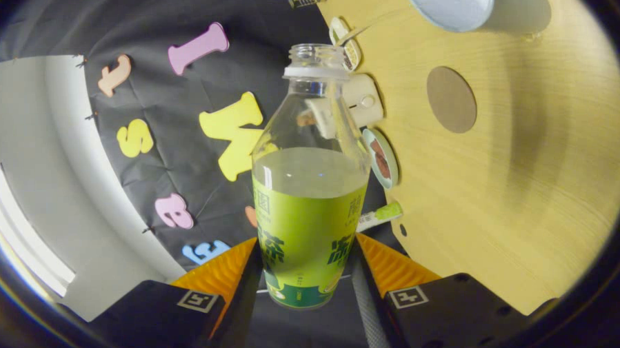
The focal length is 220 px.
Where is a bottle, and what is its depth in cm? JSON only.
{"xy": [310, 168], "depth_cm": 9.0}
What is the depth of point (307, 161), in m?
0.090
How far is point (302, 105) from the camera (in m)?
0.097
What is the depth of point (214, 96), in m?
0.825
